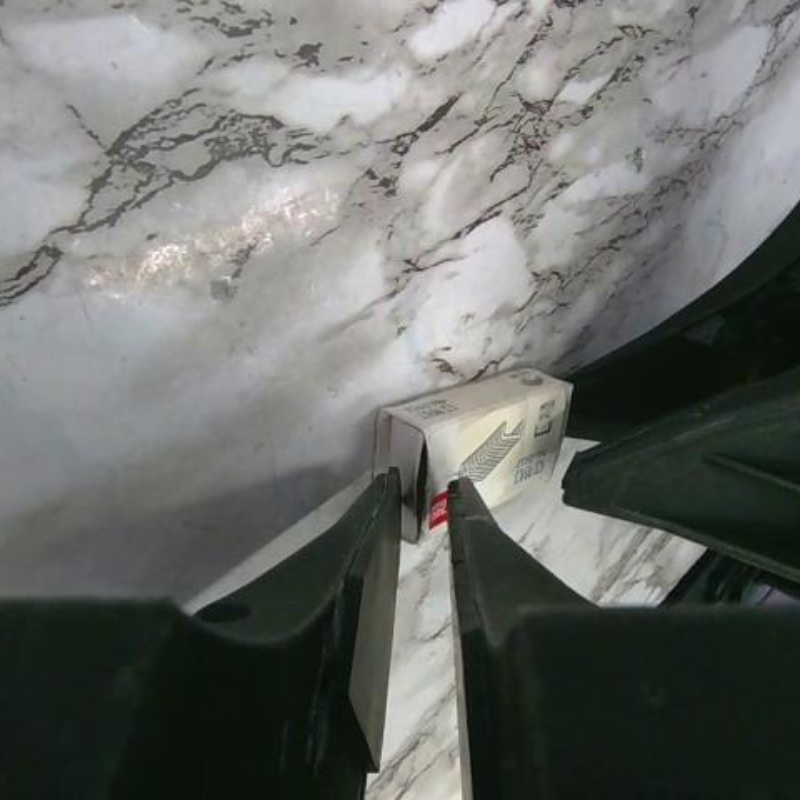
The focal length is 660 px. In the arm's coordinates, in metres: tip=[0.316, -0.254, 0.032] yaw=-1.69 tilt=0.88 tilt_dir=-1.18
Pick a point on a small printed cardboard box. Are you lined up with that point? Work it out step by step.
Small printed cardboard box: pixel (492, 432)
Spot straight below the gripper: (419, 488)
Gap right in the image ≈ 0.025 m
Gap up in the image ≈ 0.005 m
Image right, in the arm's axes = (cos(yaw), sin(yaw)) = (cos(-1.69), sin(-1.69)) = (-0.119, -0.993)
Image up, in the arm's axes = (-sin(yaw), cos(yaw)) = (0.993, -0.119)
Move = gap right * image right + gap up * image up = 0.025 * (-0.119, -0.993) + 0.005 * (0.993, -0.119) = (0.002, -0.025) m
Target = tip + move = (0.316, -0.254) + (0.002, -0.025) = (0.318, -0.279) m
Length of the move = sqrt(0.002^2 + (-0.025)^2) = 0.025 m
Lined up (within 0.02 m)? 0.025 >= 0.02, so no
